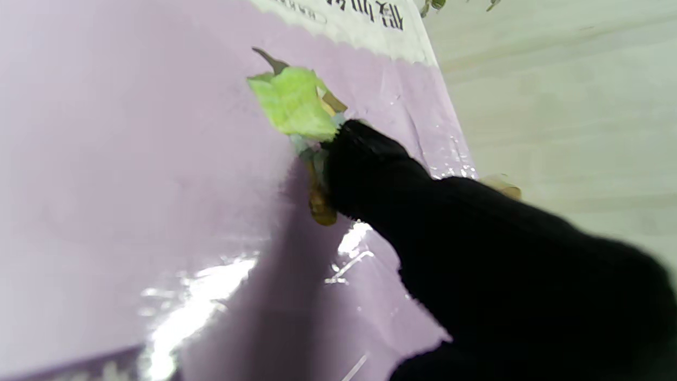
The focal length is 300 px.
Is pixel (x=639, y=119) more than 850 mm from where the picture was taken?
No
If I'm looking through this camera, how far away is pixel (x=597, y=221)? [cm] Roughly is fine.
Roughly 43 cm
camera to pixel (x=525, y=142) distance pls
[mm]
Roughly 520 mm
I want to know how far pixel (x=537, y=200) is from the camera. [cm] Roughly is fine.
Roughly 47 cm
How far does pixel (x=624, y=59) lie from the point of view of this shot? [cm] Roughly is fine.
Roughly 53 cm
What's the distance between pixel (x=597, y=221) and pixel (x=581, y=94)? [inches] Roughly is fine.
Roughly 9 in
